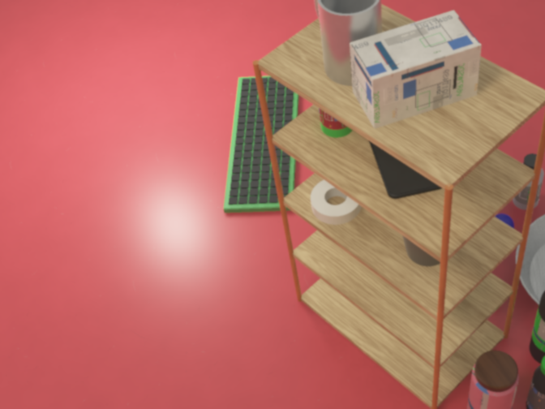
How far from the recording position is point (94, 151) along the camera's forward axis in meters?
1.674

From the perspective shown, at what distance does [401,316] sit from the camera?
3.889ft

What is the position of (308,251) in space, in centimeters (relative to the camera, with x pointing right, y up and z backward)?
(5.7, -7.3, -128.0)

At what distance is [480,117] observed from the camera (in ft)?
2.883

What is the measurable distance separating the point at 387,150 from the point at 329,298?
1.793 feet

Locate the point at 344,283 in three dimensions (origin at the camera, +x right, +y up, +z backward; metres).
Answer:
(0.109, -0.120, -1.234)

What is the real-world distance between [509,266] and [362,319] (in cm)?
27.1

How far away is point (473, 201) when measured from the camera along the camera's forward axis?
38.28 inches

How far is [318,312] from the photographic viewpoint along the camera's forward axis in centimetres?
136.0

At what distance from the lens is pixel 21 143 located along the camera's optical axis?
171.5 cm

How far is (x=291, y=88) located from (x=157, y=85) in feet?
2.873

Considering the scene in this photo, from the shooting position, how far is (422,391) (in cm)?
124.9

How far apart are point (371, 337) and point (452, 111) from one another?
0.534 metres

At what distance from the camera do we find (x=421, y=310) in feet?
3.897

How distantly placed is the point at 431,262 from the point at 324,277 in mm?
221

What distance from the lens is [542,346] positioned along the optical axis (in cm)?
122.4

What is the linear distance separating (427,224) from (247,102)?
31.46 inches

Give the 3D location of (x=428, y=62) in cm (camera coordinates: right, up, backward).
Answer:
(16.1, 14.6, -83.7)
